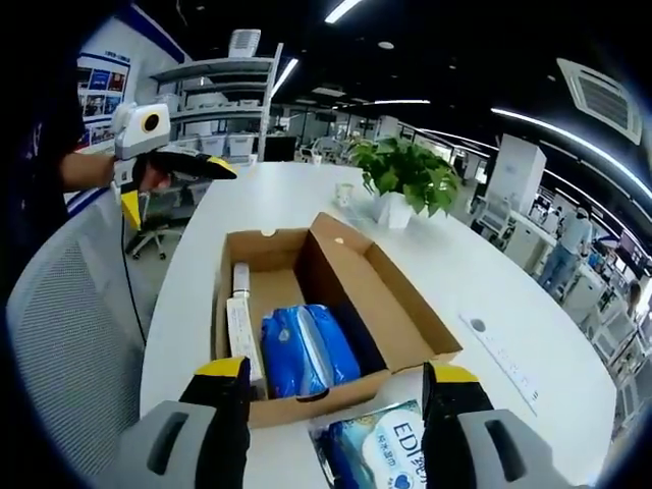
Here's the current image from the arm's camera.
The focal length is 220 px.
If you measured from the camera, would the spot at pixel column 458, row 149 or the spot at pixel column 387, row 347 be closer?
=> the spot at pixel column 387, row 347
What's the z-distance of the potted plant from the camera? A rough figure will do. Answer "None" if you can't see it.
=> 567 millimetres
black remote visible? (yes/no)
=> no
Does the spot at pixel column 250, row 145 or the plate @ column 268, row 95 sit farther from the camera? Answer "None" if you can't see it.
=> None
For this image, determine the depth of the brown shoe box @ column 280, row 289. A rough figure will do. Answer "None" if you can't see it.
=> 370 millimetres
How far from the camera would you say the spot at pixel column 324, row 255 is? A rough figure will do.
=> 325 millimetres
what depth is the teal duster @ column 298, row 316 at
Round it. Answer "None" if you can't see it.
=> None
